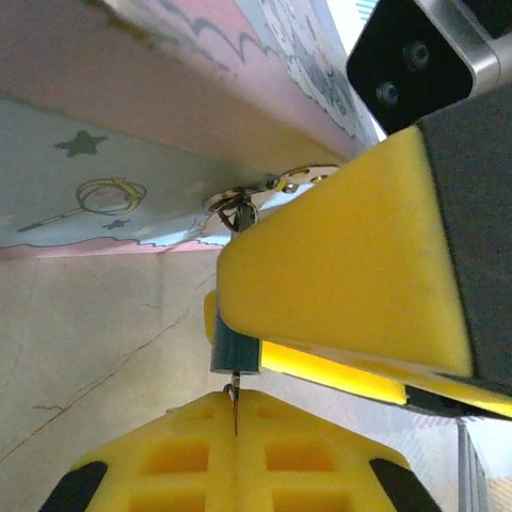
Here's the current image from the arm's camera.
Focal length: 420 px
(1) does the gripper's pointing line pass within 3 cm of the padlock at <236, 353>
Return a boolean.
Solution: true
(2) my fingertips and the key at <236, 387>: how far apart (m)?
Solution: Estimated at 0.007 m.
